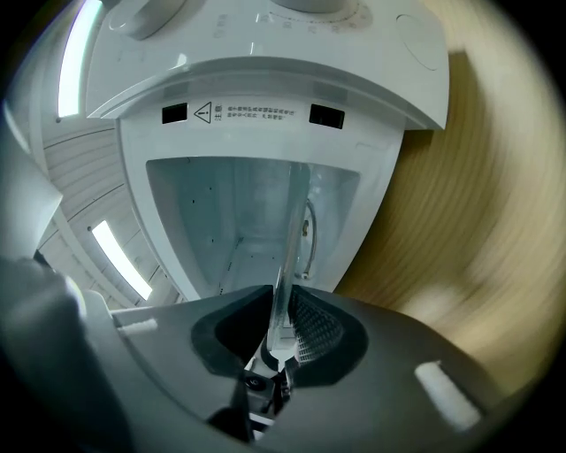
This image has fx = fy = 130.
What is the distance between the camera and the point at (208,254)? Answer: 22.3 centimetres
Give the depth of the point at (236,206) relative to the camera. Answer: 36.9 centimetres
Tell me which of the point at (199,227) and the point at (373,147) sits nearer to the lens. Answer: the point at (373,147)
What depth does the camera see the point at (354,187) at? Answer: 10.2 centimetres
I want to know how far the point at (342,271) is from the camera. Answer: 15.0 centimetres
